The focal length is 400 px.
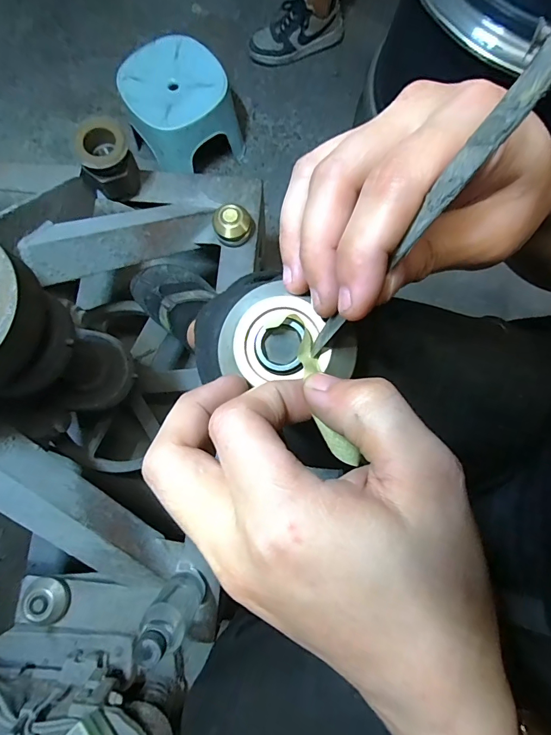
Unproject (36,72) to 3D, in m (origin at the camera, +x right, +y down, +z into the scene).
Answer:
(-0.621, -0.767, 1.026)

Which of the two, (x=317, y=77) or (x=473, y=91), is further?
(x=317, y=77)

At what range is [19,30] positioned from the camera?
104.1cm

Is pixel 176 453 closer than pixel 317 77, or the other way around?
pixel 176 453

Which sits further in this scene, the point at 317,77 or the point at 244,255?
the point at 317,77

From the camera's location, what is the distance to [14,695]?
586 millimetres

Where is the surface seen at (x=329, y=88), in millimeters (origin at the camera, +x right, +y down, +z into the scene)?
(139, -716, 1014)

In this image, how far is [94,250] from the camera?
584mm

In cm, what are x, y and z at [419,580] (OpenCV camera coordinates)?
(4.0, 6.0, 11.1)

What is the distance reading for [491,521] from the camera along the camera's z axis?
34.7 centimetres

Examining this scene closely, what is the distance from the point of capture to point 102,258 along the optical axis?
59.7cm

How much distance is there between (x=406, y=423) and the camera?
12.9 cm

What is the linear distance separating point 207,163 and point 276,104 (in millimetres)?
242

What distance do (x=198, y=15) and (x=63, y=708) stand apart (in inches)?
59.66

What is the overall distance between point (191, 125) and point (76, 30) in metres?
0.545

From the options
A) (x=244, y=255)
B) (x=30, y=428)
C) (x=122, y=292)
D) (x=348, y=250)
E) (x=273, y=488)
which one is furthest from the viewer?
(x=122, y=292)

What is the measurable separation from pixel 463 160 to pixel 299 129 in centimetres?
104.9

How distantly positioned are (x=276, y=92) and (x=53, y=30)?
612mm

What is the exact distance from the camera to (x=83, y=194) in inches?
25.44

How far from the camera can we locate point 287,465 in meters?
0.118

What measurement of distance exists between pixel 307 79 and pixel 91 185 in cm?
68.6

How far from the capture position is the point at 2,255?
1.114ft

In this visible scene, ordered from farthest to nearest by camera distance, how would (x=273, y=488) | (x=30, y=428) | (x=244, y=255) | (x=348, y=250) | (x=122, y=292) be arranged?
(x=122, y=292), (x=244, y=255), (x=30, y=428), (x=348, y=250), (x=273, y=488)
